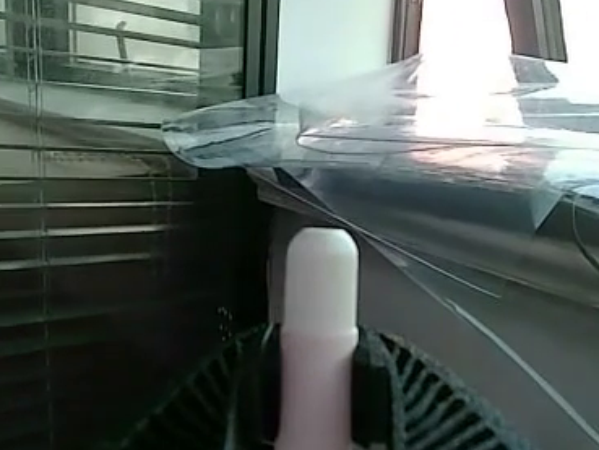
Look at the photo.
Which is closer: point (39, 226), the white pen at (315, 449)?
The white pen at (315, 449)
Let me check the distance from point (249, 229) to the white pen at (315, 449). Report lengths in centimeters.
Approx. 48.0 centimeters
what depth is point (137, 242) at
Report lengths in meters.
Approx. 0.573 meters
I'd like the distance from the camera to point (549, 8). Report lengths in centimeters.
Approx. 69.9 centimeters
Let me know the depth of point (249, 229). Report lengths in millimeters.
Approx. 605 millimeters
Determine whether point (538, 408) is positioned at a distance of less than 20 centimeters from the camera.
No
